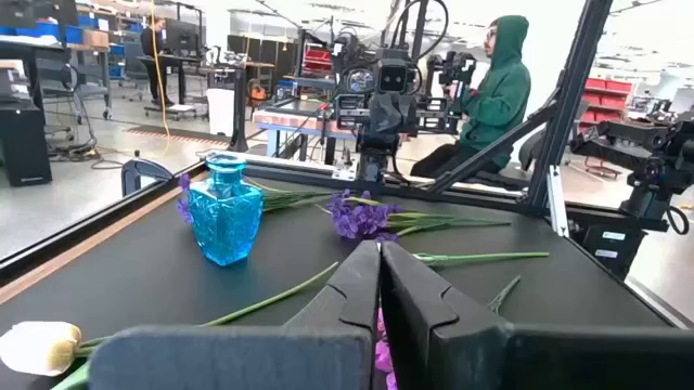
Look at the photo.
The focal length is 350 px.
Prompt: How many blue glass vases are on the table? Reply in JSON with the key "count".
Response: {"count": 1}

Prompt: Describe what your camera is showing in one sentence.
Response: My gripper is over a dark tabletop with a vase and several loose flowers on it, while other robot arms and a person in a green hoodie are in the workshop behind.

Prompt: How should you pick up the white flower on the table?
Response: Grip it gently by the stem so the petals aren't crushed.

Prompt: Which is closer to where the photo was taken from, the white tulip at pixel (40,347) or the surface at (131,178)?
Response: The white tulip at pixel (40,347).

